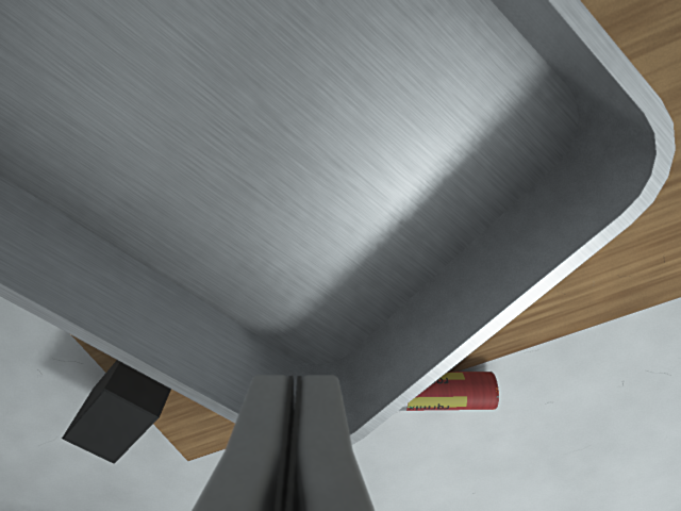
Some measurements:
depth reading for the bin at (311,181) (m) ... 0.213
depth reading for the battery at (458,393) (m) ... 0.255
depth reading for the block at (117,412) (m) ... 0.234
depth reading for point (614,414) (m) ... 0.293
depth reading for point (231,241) (m) ... 0.227
depth reading for point (376,466) (m) ... 0.316
